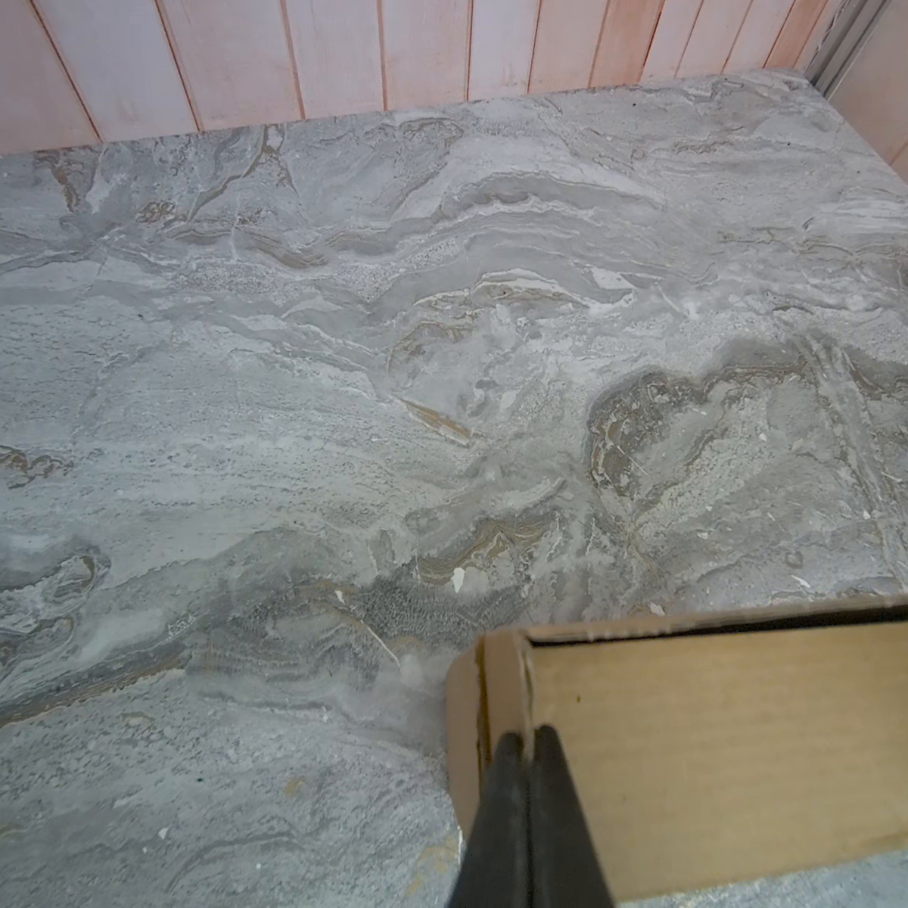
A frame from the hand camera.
Operator: How far forward until the jaws are level with the box at (867, 720)?
Robot: 3 centimetres
Operator: Relative to the TCP, is the box at (867, 720) off to the right? Yes or no?
Robot: yes
